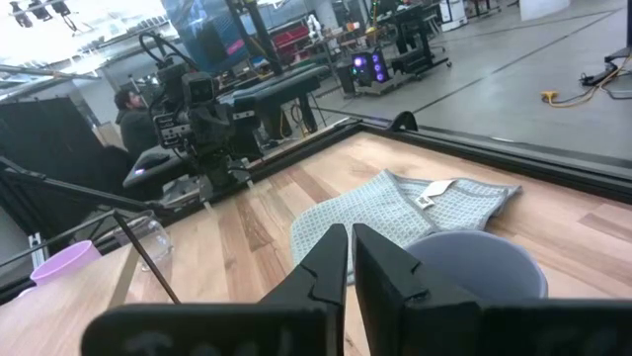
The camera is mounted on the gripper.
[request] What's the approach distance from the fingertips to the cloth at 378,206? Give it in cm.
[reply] Approximately 29.7 centimetres.
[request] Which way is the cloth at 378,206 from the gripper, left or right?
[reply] Right.
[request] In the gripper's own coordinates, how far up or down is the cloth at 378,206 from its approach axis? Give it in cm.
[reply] 12.9 centimetres down.
